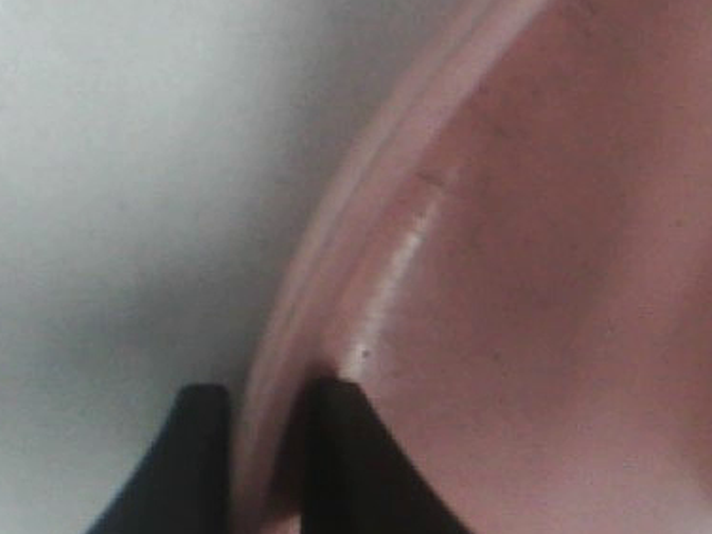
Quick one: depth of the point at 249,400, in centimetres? 11.6
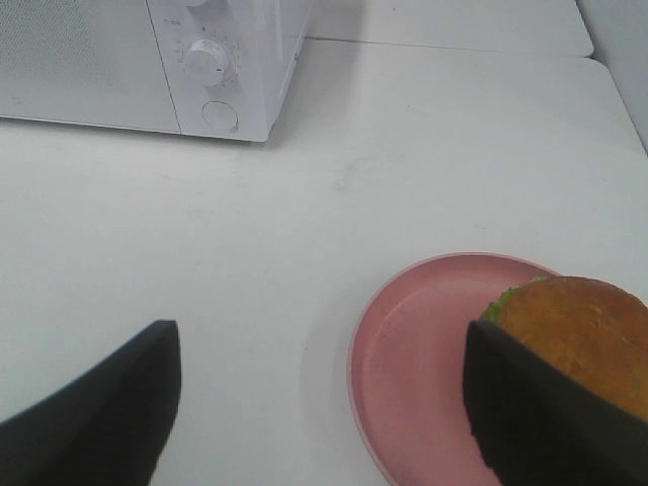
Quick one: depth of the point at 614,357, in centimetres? 27.1
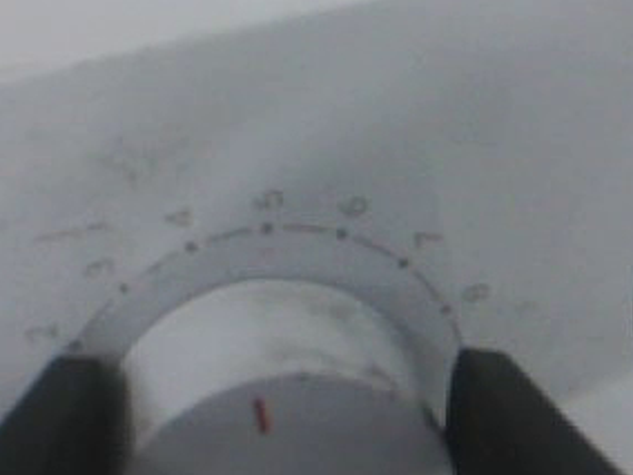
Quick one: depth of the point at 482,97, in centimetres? 11.9
